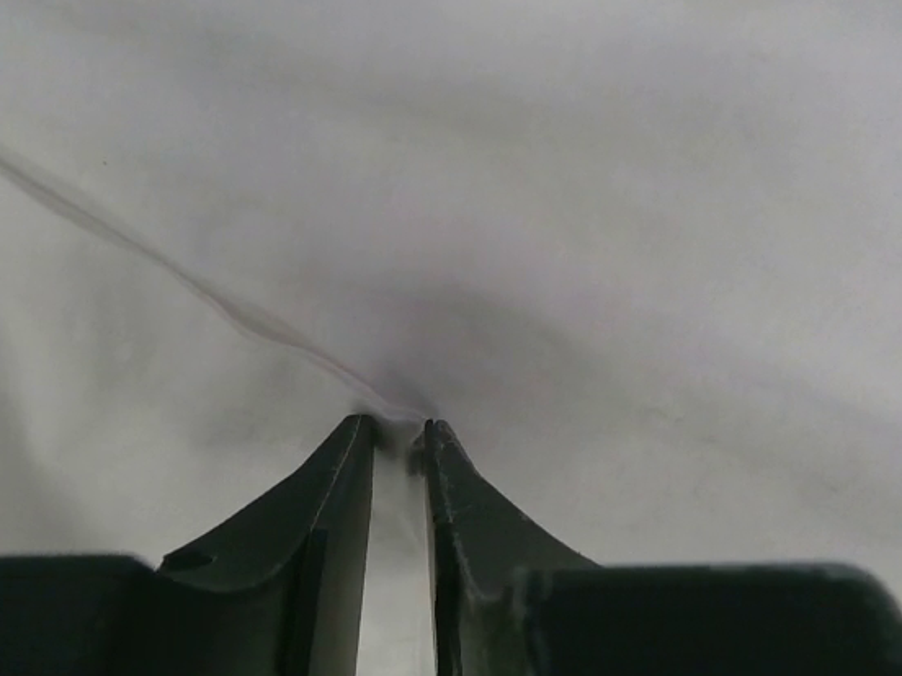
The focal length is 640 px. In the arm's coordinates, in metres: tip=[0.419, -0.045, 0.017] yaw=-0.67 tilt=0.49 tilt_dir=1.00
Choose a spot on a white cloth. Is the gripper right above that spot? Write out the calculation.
White cloth: at (597, 196)
Going straight down, the gripper lands at: (398, 419)
Offset right in the picture ≈ 0.042 m
Offset up in the picture ≈ 0.054 m
Picture right, in the arm's axes = (cos(yaw), sin(yaw)) = (cos(-0.67), sin(-0.67)) = (0.784, -0.621)
Picture up, in the arm's axes = (-sin(yaw), cos(yaw)) = (0.621, 0.784)
Move = offset right × picture right + offset up × picture up = 0.042 × (0.784, -0.621) + 0.054 × (0.621, 0.784) = (0.066, 0.016) m
New position = tip + move = (0.419, -0.045) + (0.066, 0.016) = (0.485, -0.029) m
Distance to move = √(0.066² + 0.016²) = 0.068 m
Lined up (within 0.02 m)? 0.068 ≥ 0.02, so no
